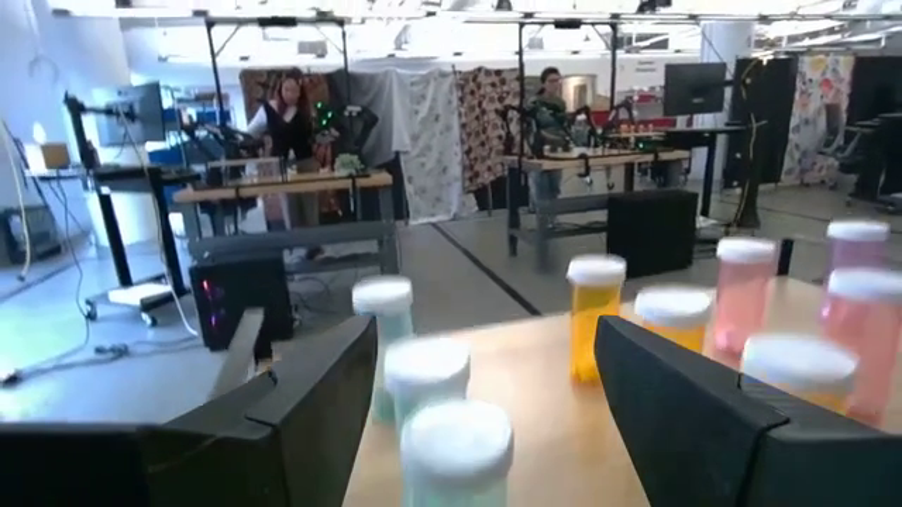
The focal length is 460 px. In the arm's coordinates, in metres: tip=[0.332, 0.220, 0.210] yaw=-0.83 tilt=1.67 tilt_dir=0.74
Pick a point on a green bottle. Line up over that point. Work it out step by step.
Green bottle: pixel (454, 449)
Spot straight below the gripper: below the picture
Offset right in the picture ≈ -0.011 m
Offset up in the picture ≈ -0.012 m, ignoring height (the point only appears above the landing spot because of the viewpoint)
Picture right, in the arm's axes = (cos(yaw), sin(yaw)) = (cos(-0.83), sin(-0.83)) = (0.675, -0.738)
Picture up, in the arm's axes = (-sin(yaw), cos(yaw)) = (0.738, 0.675)
Move = offset right × picture right + offset up × picture up = -0.011 × (0.675, -0.738) + (-0.012) × (0.738, 0.675) = (-0.016, 0.000) m
New position = tip + move = (0.332, 0.220) + (-0.016, 0.000) = (0.316, 0.220) m
Distance to move = √((-0.016)² + 0.000²) = 0.016 m
Lined up to begin with (within 0.02 m)? 0.016 < 0.02, so yes
